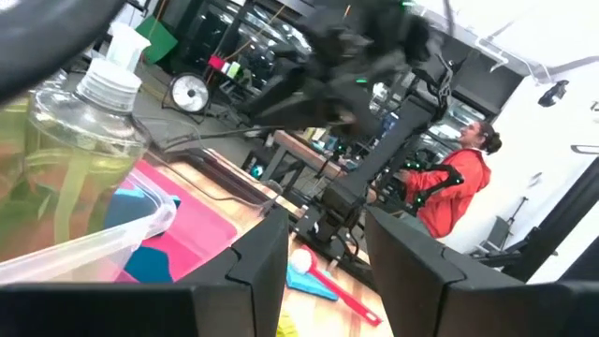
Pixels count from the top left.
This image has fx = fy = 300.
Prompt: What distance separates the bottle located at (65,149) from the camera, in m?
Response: 0.161 m

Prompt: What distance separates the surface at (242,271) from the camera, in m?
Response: 0.062 m

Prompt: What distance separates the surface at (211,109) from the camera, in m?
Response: 4.522 m

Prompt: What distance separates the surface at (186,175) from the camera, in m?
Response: 0.646 m

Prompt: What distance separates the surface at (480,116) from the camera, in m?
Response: 4.166 m

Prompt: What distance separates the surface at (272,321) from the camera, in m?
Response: 0.078 m

